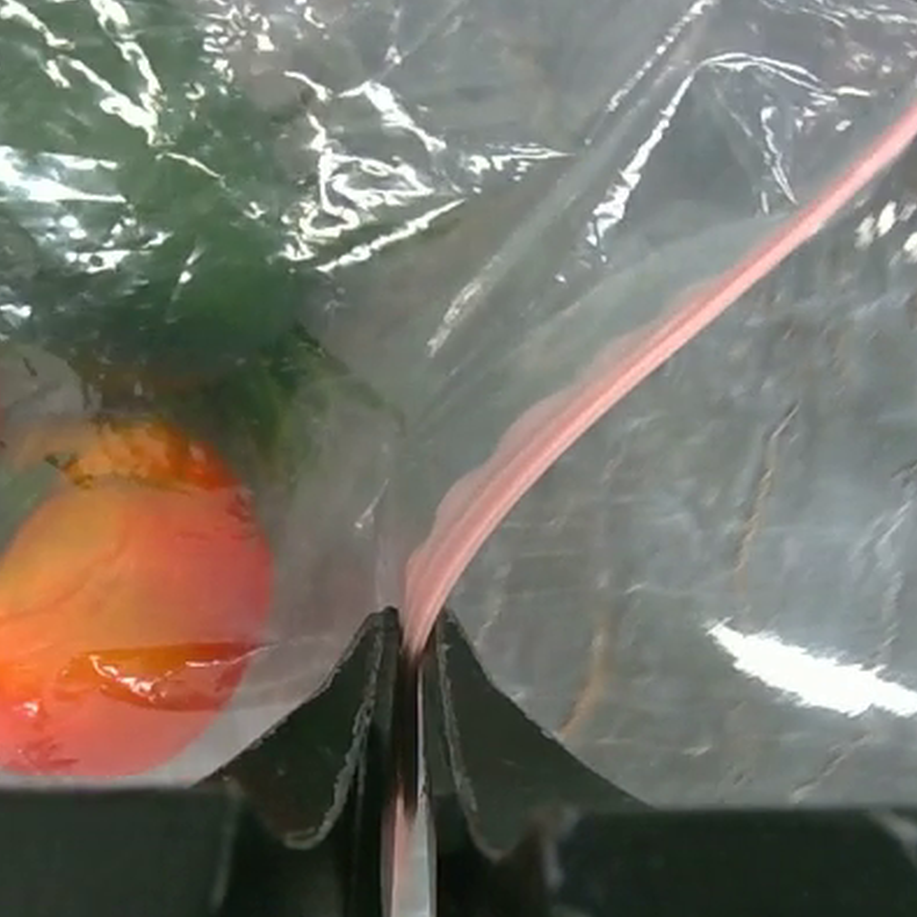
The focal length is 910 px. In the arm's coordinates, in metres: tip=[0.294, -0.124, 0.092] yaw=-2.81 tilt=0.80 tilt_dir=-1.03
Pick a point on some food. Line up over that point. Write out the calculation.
Food: at (80, 655)
Where the gripper would land: (411, 632)
Gap right in the picture ≈ -0.060 m
Gap up in the picture ≈ -0.007 m
Picture right, in the arm's axes = (cos(yaw), sin(yaw)) = (cos(-2.81), sin(-2.81)) = (-0.946, -0.326)
Picture up, in the arm's axes = (-sin(yaw), cos(yaw)) = (0.326, -0.946)
Move = gap right × picture right + gap up × picture up = -0.060 × (-0.946, -0.326) + (-0.007) × (0.326, -0.946) = (0.054, 0.026) m
Goal = tip + move = (0.294, -0.124) + (0.054, 0.026) = (0.348, -0.098) m
Distance to move = √(0.054² + 0.026²) = 0.060 m
Lined up before the move (within 0.02 m)? 0.060 ≥ 0.02, so no
